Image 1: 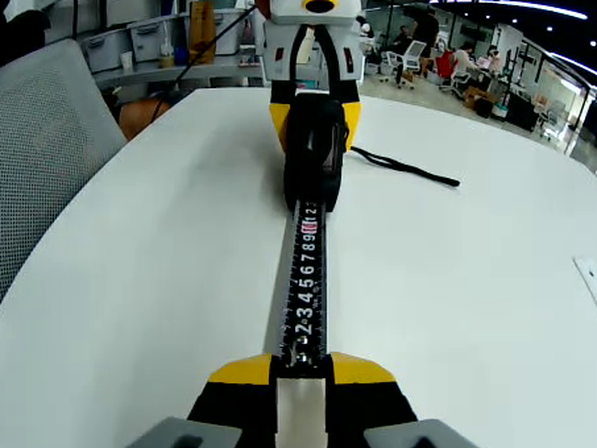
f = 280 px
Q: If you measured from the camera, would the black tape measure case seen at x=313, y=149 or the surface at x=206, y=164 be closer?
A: black tape measure case seen at x=313, y=149
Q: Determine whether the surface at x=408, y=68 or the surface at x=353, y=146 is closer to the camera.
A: surface at x=353, y=146
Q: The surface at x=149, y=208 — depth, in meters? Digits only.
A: 0.227
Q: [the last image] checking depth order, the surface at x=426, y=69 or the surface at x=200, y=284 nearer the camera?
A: surface at x=200, y=284
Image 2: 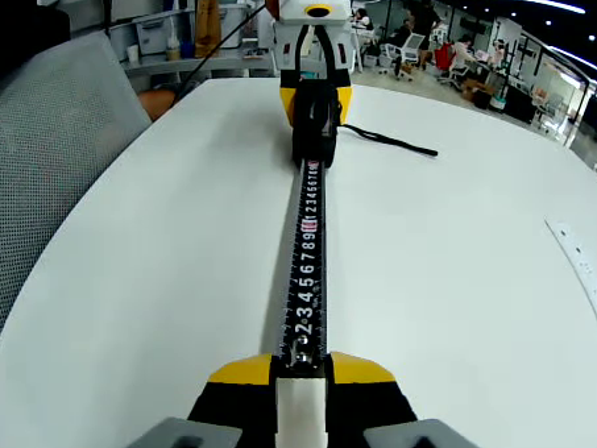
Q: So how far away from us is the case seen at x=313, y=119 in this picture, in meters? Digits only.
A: 0.249
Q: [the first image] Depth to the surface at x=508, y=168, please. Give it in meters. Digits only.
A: 0.357
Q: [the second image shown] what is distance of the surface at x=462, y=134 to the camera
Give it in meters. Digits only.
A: 0.441
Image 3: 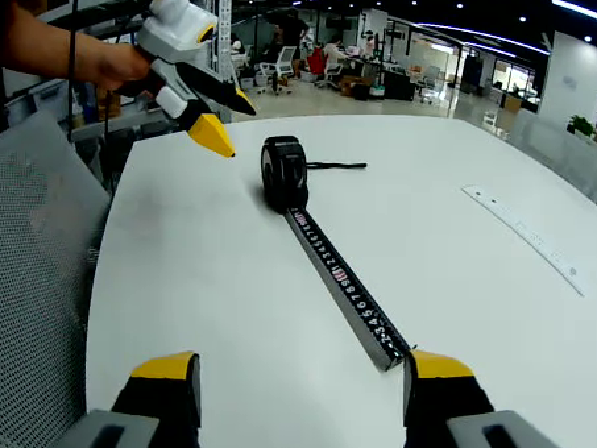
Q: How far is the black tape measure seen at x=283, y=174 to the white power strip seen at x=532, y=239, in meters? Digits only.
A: 0.411
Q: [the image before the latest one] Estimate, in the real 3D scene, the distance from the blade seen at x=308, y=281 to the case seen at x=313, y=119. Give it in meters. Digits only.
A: 0.156
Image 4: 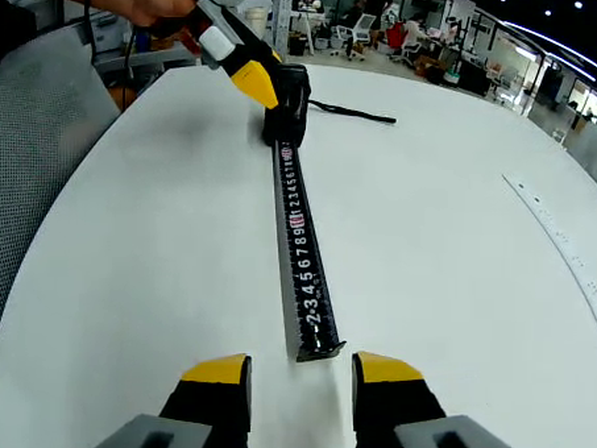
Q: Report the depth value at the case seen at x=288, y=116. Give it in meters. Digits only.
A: 0.273
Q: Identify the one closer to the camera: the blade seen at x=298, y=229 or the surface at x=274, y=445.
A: surface at x=274, y=445
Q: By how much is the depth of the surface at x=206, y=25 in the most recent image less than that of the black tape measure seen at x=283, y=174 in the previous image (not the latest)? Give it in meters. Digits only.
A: 0.135
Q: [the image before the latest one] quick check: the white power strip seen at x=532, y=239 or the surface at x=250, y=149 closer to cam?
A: white power strip seen at x=532, y=239
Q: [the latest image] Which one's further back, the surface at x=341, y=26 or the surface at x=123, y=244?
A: surface at x=341, y=26
